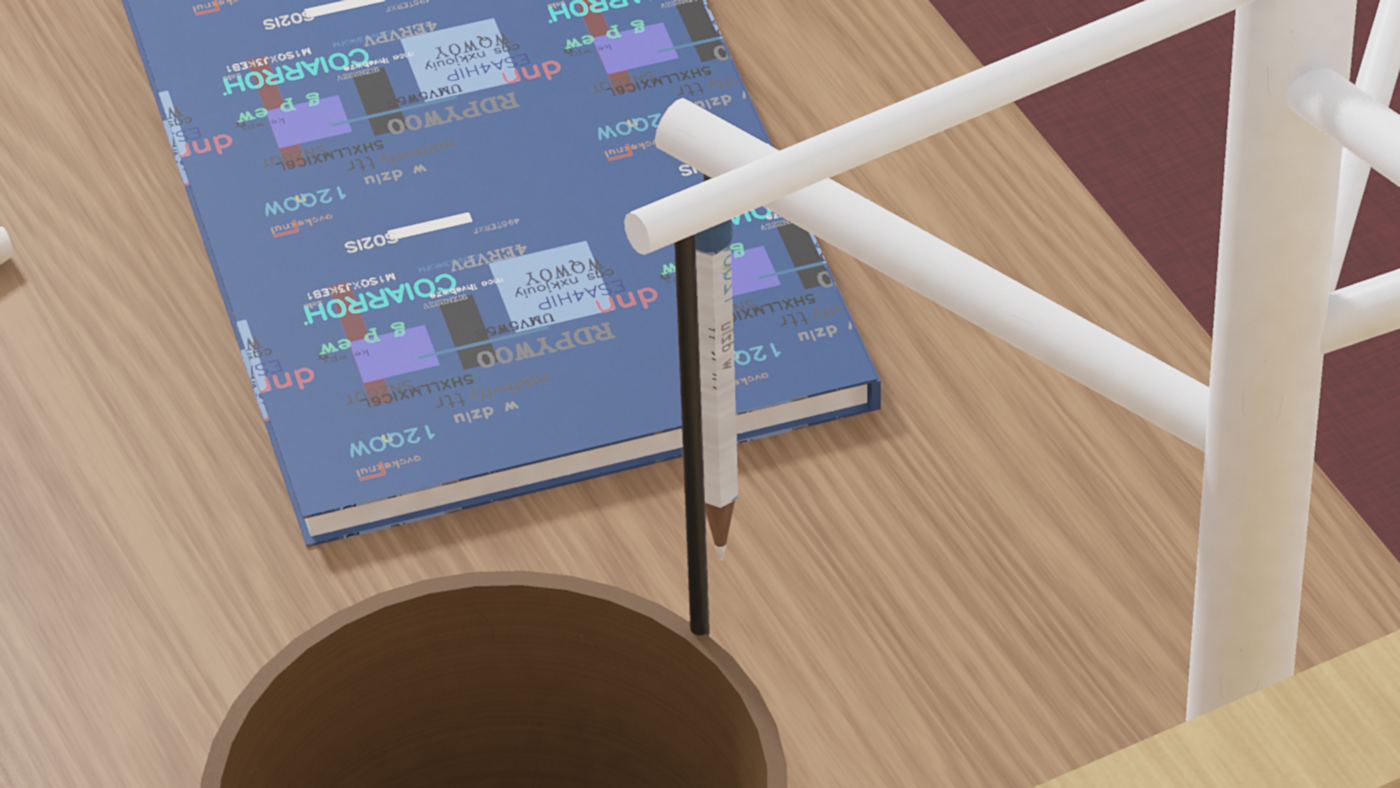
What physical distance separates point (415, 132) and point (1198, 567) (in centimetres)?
32.5

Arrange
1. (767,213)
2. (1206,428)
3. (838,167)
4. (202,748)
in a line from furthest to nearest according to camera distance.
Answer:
(767,213) > (202,748) > (1206,428) > (838,167)

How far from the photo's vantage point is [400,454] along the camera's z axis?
106.2 centimetres

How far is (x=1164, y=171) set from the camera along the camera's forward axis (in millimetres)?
2482

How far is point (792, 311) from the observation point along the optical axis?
108.9cm

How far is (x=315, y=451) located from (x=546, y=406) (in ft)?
0.17

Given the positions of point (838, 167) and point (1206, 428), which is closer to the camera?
point (838, 167)

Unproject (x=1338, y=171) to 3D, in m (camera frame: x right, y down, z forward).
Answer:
(0.101, -0.035, 0.786)

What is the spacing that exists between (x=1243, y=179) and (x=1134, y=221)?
5.511 ft

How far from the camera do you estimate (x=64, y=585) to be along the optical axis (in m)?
1.05

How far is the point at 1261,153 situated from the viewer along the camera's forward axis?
77.7 centimetres

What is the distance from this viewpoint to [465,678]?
0.79 metres

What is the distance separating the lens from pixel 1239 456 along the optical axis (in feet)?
2.71

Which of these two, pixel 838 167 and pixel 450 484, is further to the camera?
pixel 450 484

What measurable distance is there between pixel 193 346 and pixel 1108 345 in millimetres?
312

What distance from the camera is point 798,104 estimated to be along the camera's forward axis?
45.23 inches

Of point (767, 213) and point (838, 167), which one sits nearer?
point (838, 167)

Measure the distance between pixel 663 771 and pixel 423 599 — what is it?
4.8 cm

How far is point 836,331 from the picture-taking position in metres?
1.08

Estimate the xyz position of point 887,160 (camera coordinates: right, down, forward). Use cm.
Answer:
(4.3, -5.3, 113.5)

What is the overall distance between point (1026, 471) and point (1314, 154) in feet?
0.97

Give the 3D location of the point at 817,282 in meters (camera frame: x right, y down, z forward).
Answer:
(0.026, -0.025, 1.094)

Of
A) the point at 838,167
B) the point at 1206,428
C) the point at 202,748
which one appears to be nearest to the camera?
the point at 838,167
